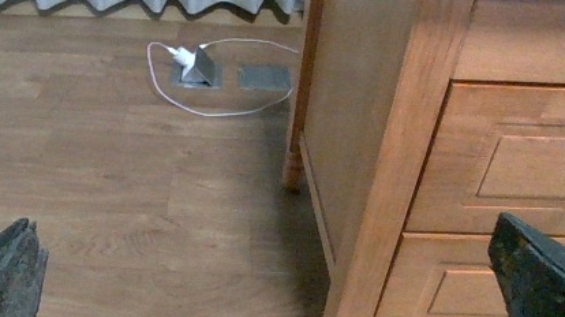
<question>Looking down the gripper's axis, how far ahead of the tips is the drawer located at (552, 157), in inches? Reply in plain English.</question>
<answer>The remaining forward travel before the fingers are even with the drawer located at (552, 157) is 11.4 in.</answer>
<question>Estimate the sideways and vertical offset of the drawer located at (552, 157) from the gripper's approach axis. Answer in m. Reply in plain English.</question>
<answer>The alignment correction needed for the drawer located at (552, 157) in the end effector's frame is 0.271 m right and 0.167 m down.</answer>
